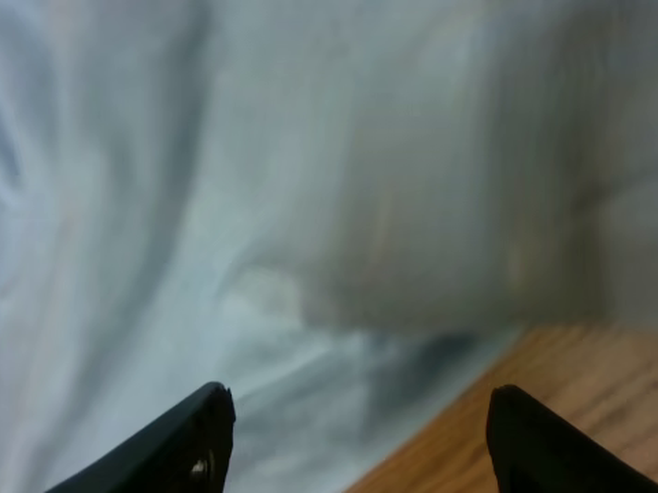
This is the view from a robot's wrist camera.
Seen from the camera, pixel (529,81) lies at a depth of 4.1 inches.
Pixel (339,260) and pixel (277,397) are 2.9 inches apart.
Of the two, pixel (277,397) and pixel (339,260), the farther is pixel (277,397).
Looking through the camera, pixel (377,111) is about 4.9 inches away.
